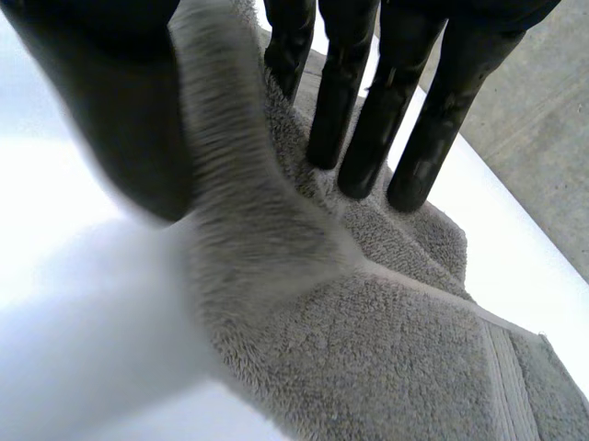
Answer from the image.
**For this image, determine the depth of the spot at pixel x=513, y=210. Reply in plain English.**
Measured from the camera, the spot at pixel x=513, y=210 is 57.3 cm away.

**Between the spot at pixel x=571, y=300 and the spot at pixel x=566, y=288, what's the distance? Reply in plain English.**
The spot at pixel x=571, y=300 and the spot at pixel x=566, y=288 sit about 2.2 cm from each other.

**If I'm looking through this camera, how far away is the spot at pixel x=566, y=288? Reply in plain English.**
The camera is separated from the spot at pixel x=566, y=288 by 50.2 cm.

